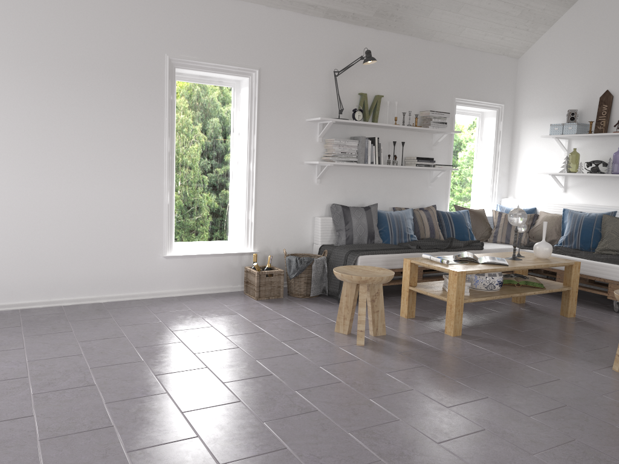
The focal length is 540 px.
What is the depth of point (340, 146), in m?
5.368
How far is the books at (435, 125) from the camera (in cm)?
589.9
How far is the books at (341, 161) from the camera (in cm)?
537.5
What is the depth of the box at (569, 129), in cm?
595.0
